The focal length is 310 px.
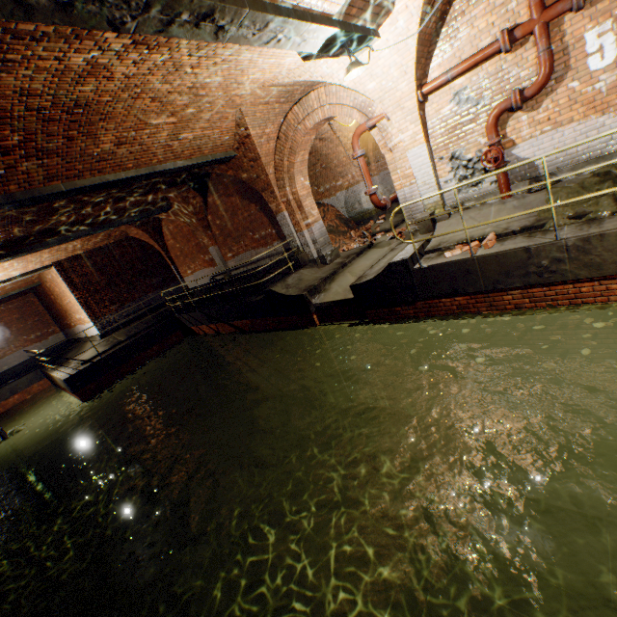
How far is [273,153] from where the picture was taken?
9.79 metres

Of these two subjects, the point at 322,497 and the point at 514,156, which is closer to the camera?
the point at 514,156

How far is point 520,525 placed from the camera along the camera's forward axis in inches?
236

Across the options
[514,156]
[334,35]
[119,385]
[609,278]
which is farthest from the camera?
[119,385]

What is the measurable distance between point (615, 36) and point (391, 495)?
388 inches

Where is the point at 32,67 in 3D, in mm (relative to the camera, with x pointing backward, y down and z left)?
(-3600, -2807, 3223)

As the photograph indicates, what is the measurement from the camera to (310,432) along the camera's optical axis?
1066 cm

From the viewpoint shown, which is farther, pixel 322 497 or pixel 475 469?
pixel 322 497

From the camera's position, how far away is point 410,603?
5758mm

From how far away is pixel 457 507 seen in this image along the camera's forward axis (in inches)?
266

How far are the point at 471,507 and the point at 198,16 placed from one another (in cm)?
940

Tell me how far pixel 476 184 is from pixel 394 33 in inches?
137

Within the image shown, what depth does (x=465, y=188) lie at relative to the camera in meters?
7.25

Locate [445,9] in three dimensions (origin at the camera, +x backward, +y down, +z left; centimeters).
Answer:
(-598, -581, -266)

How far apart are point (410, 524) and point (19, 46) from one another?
10006mm

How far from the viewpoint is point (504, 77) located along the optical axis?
5.96 m

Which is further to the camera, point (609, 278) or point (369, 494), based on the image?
point (369, 494)

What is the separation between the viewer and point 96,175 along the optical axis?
669 cm

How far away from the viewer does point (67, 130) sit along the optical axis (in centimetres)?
516

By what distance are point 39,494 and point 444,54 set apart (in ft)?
65.3

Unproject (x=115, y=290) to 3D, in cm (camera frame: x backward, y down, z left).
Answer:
(-1546, -89, 969)

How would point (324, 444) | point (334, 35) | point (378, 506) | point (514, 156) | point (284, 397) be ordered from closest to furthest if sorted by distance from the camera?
point (334, 35), point (514, 156), point (378, 506), point (324, 444), point (284, 397)

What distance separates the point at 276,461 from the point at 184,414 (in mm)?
6561
